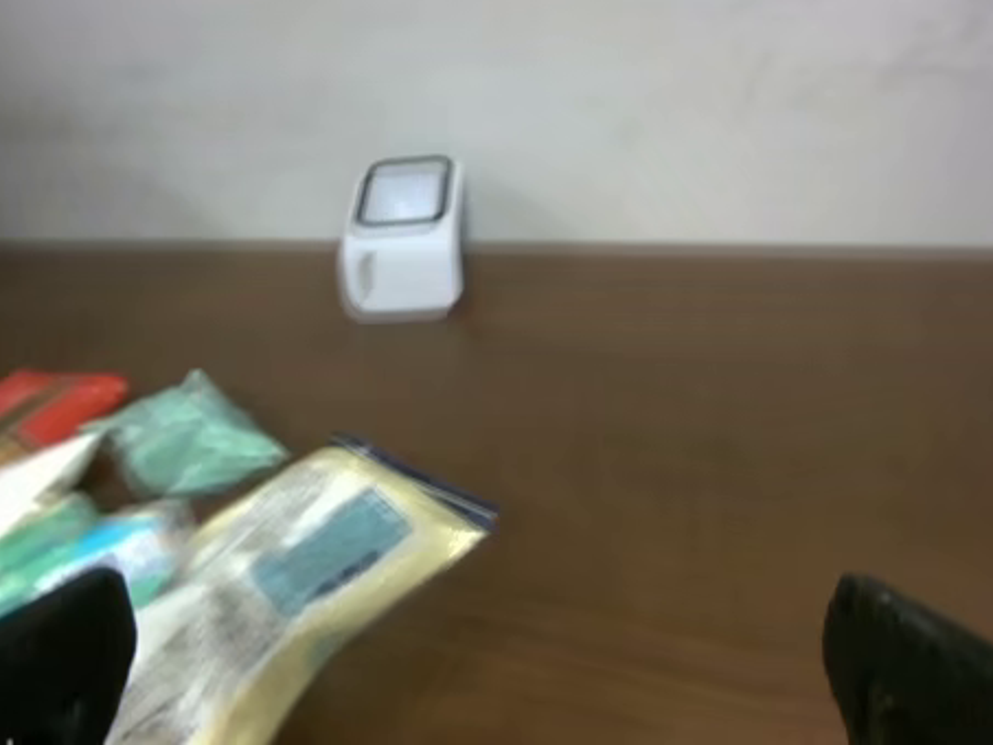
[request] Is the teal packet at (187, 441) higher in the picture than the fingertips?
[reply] Yes.
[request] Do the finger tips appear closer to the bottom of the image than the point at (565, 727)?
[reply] No.
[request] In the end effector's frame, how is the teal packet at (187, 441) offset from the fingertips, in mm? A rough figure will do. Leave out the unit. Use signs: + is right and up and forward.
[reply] (-162, -140, 264)
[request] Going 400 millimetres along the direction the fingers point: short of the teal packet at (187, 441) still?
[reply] No.
